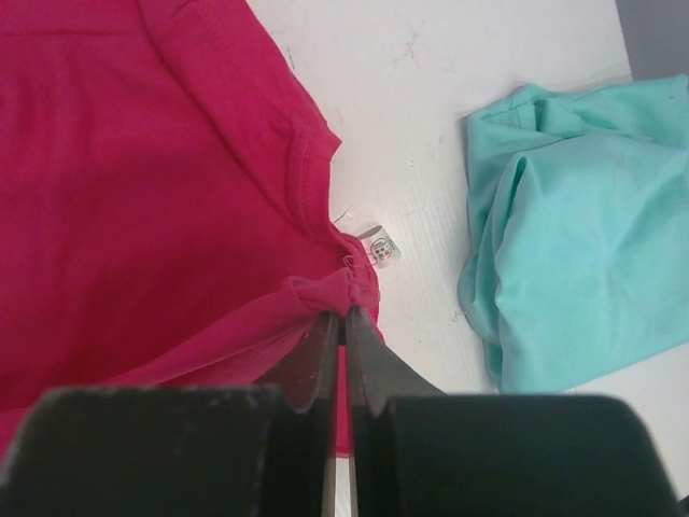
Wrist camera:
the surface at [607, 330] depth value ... 0.304 m
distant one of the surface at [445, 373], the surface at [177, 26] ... The surface at [445, 373]
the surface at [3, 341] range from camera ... 0.232 m
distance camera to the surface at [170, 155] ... 0.254 m
